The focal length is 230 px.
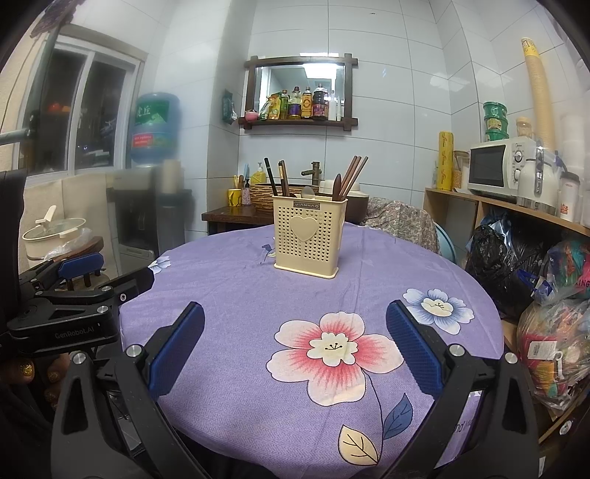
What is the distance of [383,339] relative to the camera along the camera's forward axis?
0.265 m

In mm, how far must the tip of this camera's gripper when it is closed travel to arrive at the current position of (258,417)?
134

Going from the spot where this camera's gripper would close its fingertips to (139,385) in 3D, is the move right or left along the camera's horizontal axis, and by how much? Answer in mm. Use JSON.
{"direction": "left", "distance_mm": 49}

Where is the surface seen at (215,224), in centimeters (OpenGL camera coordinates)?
(-43.7, 7.7, -118.4)

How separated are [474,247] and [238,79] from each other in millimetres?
1642

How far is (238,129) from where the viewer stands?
1390 mm

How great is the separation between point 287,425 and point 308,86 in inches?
64.19

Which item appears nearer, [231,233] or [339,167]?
[231,233]

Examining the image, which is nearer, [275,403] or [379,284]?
[275,403]

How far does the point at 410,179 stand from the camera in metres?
1.318

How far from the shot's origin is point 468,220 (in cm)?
101.9

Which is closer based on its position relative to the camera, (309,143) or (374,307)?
(374,307)

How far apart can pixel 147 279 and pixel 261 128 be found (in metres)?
1.473

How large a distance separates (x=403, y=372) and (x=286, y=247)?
1.075 ft

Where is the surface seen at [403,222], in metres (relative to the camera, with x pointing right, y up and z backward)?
(0.493, 0.072, -0.943)

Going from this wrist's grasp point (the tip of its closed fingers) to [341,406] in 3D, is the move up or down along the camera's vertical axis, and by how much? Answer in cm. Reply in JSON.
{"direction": "down", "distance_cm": 12.4}

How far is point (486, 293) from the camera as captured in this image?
13.78 inches

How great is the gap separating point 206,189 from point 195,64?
788 mm

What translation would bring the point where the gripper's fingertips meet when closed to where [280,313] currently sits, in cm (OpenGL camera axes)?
(-2.4, -7.5, -19.8)

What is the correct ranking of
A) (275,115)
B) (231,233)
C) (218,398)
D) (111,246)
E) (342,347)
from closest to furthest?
(218,398) < (342,347) < (231,233) < (111,246) < (275,115)

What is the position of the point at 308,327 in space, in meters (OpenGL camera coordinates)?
(0.018, -0.123, -0.296)

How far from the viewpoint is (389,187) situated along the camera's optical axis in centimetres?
135.9

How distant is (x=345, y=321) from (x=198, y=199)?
1.092m

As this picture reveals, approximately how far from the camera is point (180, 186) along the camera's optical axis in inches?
45.38

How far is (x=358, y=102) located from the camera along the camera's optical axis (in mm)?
1244

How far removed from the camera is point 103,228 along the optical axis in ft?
2.939

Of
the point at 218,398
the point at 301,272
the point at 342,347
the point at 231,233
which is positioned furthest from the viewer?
the point at 231,233
